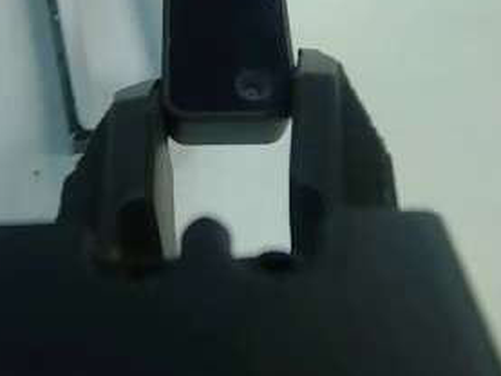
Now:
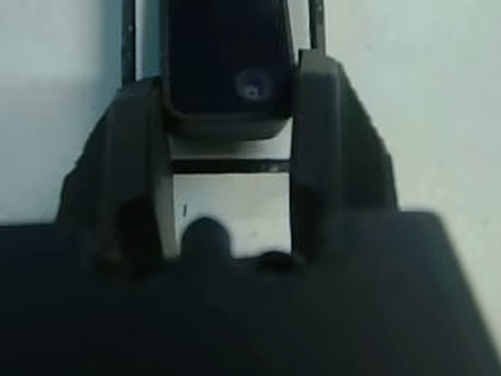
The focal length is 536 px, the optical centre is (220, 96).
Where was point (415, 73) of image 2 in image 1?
hidden
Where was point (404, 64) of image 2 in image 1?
hidden
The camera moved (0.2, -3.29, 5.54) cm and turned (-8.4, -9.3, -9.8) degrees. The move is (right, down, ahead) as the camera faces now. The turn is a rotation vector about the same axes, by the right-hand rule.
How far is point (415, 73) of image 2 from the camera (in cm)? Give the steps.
In image 1: hidden, so can't triangulate
Depth by eye ≈ 15.7 cm
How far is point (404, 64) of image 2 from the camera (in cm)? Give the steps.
In image 1: hidden, so can't triangulate
Depth by eye ≈ 15.7 cm
